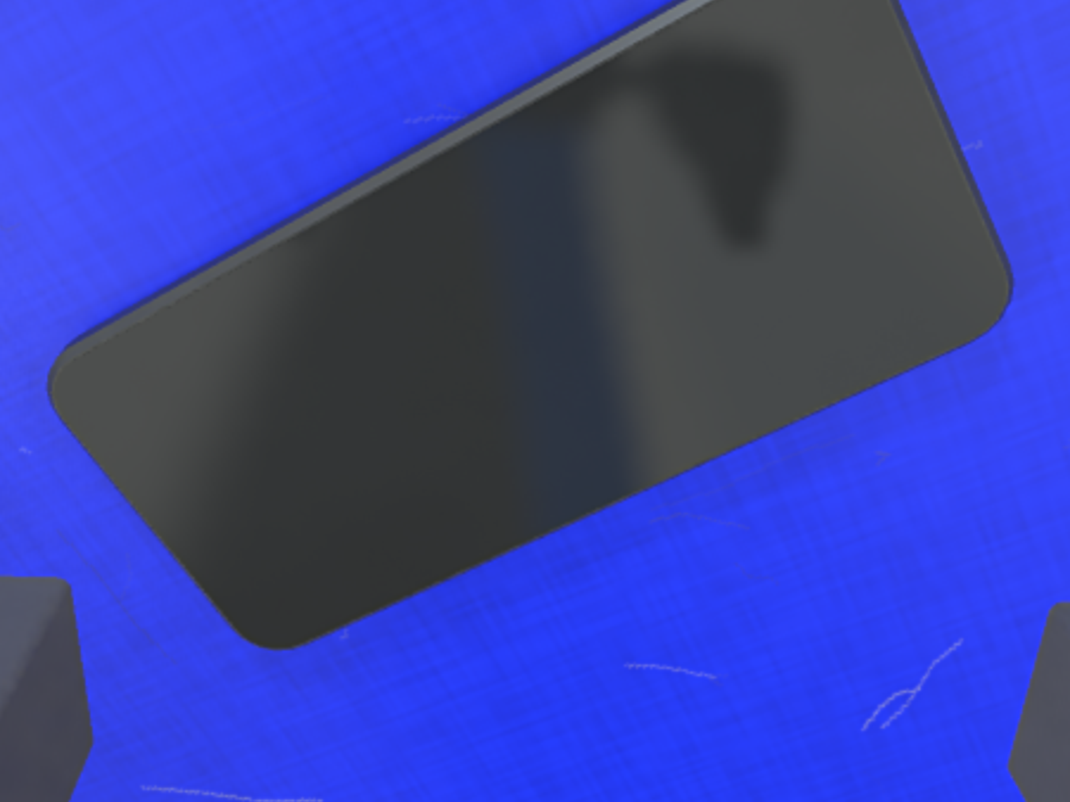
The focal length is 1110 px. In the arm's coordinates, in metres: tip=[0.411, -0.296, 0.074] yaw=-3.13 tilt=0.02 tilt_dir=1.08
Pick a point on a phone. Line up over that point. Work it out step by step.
Phone: at (551, 302)
Going straight down, the gripper lands at: (526, 346)
Gap right in the picture ≈ 0.004 m
Gap up in the picture ≈ 0.009 m
Picture right, in the arm's axes = (cos(yaw), sin(yaw)) = (cos(-3.13), sin(-3.13)) = (-1.000, -0.012)
Picture up, in the arm's axes = (-sin(yaw), cos(yaw)) = (0.012, -1.000)
Move = gap right × picture right + gap up × picture up = 0.004 × (-1.000, -0.012) + 0.009 × (0.012, -1.000) = (-0.004, -0.009) m
Goal = tip + move = (0.411, -0.296) + (-0.004, -0.009) = (0.407, -0.305) m
Length of the move = √((-0.004)² + (-0.009)²) = 0.010 m
Already lined up (within 0.02 m)? 0.010 < 0.02, so yes
